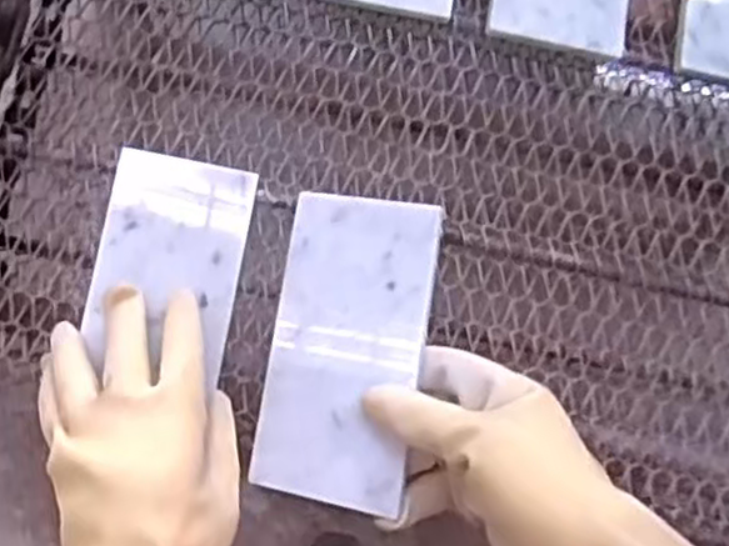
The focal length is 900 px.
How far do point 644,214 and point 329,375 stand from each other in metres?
0.210

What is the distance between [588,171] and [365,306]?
6.44 inches

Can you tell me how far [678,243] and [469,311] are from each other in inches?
5.04

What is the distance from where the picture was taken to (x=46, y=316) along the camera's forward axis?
482mm

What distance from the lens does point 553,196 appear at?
0.536 meters

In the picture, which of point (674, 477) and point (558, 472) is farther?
point (674, 477)

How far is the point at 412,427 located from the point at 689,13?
30.9cm

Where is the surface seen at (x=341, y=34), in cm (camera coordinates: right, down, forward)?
(-1.3, -14.2, 52.5)

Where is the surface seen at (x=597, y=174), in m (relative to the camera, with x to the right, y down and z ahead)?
(0.132, -0.059, 0.543)

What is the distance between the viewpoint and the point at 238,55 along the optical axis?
51.7cm

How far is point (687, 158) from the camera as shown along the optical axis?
55.5 cm

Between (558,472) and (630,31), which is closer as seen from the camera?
(558,472)

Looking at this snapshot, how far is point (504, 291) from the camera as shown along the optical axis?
51.9 centimetres

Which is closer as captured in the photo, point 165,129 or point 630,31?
point 165,129

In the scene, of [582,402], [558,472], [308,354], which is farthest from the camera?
[582,402]

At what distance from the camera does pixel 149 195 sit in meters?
0.478

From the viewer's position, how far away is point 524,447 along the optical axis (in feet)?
1.364

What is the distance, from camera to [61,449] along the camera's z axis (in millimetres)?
409

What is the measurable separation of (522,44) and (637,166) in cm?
9.7

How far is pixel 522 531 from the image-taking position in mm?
408

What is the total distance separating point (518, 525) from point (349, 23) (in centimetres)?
28.8

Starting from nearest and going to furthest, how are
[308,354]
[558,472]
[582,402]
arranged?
[558,472] < [308,354] < [582,402]

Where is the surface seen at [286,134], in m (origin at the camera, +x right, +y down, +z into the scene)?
(-0.045, -0.080, 0.512)
